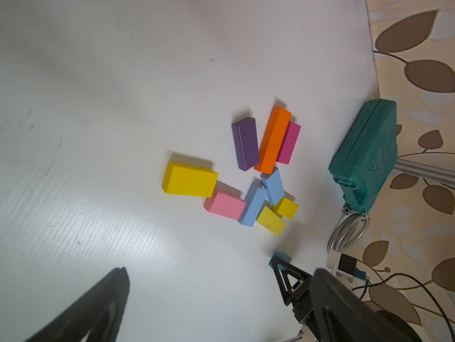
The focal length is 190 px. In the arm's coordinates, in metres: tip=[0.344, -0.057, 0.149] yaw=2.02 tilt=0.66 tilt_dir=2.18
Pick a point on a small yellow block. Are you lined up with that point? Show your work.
Small yellow block: pixel (189, 181)
Going straight down, the gripper lands at: (140, 183)
Error right in the image ≈ 0.047 m
Error up in the image ≈ -0.005 m
Image right, in the arm's axes = (cos(yaw), sin(yaw)) = (cos(2.02), sin(2.02)) = (-0.434, 0.901)
Image up, in the arm's axes = (-sin(yaw), cos(yaw)) = (-0.901, -0.434)
Move = error right · image right + error up · image up = 0.047 · (-0.434, 0.901) + (-0.005) · (-0.901, -0.434) = (-0.016, 0.045) m
Goal = tip + move = (0.344, -0.057) + (-0.016, 0.045) = (0.328, -0.012) m
Distance to move = √((-0.016)² + 0.045²) = 0.048 m
Lined up (within 0.02 m)? 0.048 ≥ 0.02, so no
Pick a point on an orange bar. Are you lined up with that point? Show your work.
Orange bar: pixel (278, 121)
Going straight down, the gripper lands at: (140, 183)
Error right in the image ≈ 0.187 m
Error up in the image ≈ 0.044 m
Image right, in the arm's axes = (cos(yaw), sin(yaw)) = (cos(2.02), sin(2.02)) = (-0.434, 0.901)
Image up, in the arm's axes = (-sin(yaw), cos(yaw)) = (-0.901, -0.434)
Move = error right · image right + error up · image up = 0.187 · (-0.434, 0.901) + 0.044 · (-0.901, -0.434) = (-0.121, 0.149) m
Goal = tip + move = (0.344, -0.057) + (-0.121, 0.149) = (0.223, 0.092) m
Distance to move = √((-0.121)² + 0.149²) = 0.192 m
Lined up (within 0.02 m)? 0.192 ≥ 0.02, so no
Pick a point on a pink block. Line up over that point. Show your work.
Pink block: pixel (293, 128)
Going straight down, the gripper lands at: (140, 183)
Error right in the image ≈ 0.222 m
Error up in the image ≈ 0.032 m
Image right, in the arm's axes = (cos(yaw), sin(yaw)) = (cos(2.02), sin(2.02)) = (-0.434, 0.901)
Image up, in the arm's axes = (-sin(yaw), cos(yaw)) = (-0.901, -0.434)
Move = error right · image right + error up · image up = 0.222 · (-0.434, 0.901) + 0.032 · (-0.901, -0.434) = (-0.125, 0.186) m
Goal = tip + move = (0.344, -0.057) + (-0.125, 0.186) = (0.219, 0.129) m
Distance to move = √((-0.125)² + 0.186²) = 0.224 m
Lined up before the move (within 0.02 m)? 0.224 ≥ 0.02, so no
